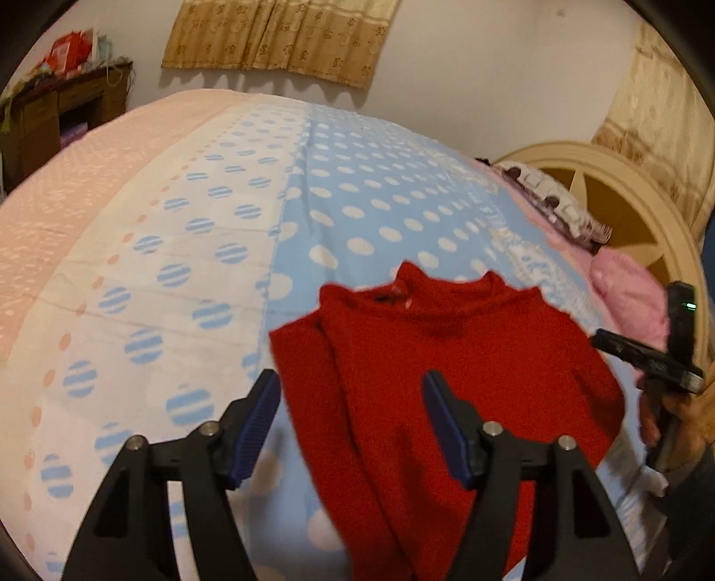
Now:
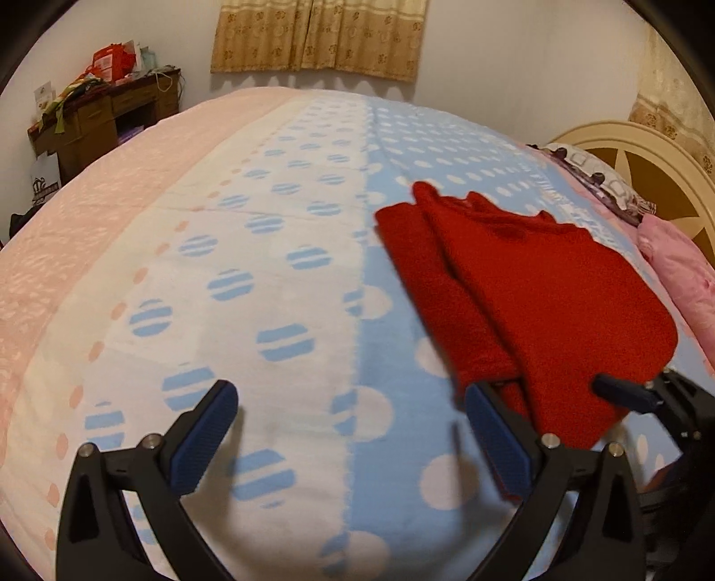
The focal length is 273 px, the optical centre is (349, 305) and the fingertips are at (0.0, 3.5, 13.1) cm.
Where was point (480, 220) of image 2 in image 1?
[407, 319]
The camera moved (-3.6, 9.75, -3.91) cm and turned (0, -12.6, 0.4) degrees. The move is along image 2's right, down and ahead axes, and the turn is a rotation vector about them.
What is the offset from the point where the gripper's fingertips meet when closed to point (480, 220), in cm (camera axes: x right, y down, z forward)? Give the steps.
In image 1: (407, 319)
Lens distortion: too large to triangulate
Depth by eye ≈ 24.5 cm
Right of the camera ≈ 13.3 cm
Down from the camera ≈ -8.6 cm
Offset = (right, down, depth) - fingertips = (13.3, -8.6, 24.5) - (0.0, 3.5, 13.1) = (13.3, -12.1, 11.4) cm
Between the fingers? no
